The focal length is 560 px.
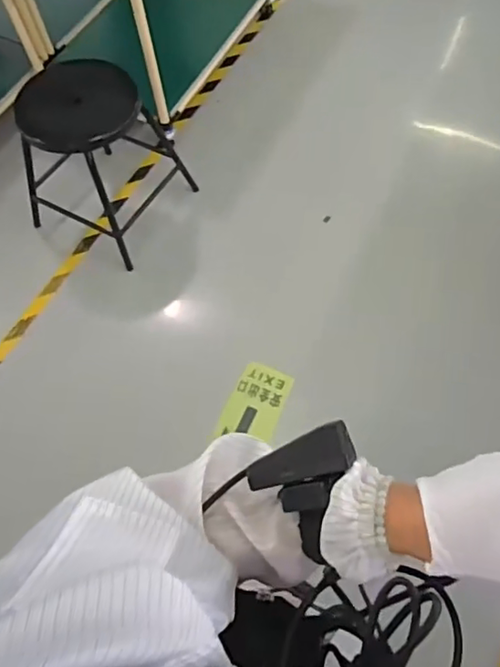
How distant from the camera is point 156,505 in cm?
39.9

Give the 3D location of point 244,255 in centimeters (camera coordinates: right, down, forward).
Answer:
(-1.2, -23.1, 161.4)

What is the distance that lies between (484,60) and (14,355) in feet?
7.36

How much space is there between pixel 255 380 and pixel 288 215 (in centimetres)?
58.1

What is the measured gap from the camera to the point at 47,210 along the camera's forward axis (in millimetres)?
1824

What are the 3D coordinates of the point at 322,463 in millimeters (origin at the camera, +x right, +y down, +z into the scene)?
(48, 83, 370)

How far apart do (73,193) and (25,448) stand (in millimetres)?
783

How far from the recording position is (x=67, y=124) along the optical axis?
4.910 ft

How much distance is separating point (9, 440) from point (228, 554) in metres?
1.36

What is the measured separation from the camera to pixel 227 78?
209.5 centimetres

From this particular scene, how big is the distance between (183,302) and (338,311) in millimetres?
465

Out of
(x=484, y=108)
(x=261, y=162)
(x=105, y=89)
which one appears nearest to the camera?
(x=105, y=89)

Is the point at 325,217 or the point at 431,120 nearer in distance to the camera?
the point at 325,217

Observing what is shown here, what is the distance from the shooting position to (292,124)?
2.25 metres

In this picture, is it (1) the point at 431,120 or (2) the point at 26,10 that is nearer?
(2) the point at 26,10

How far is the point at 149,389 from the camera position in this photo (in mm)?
1700

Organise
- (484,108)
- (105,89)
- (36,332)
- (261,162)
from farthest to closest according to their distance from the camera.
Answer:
(484,108)
(261,162)
(36,332)
(105,89)

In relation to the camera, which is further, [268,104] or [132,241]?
[268,104]

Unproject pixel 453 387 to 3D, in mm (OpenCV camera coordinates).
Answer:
(560, 143, 1523)

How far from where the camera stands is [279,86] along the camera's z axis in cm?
222.3

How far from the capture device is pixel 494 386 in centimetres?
148.9

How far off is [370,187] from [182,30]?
0.93m

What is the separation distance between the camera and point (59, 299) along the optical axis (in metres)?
1.69
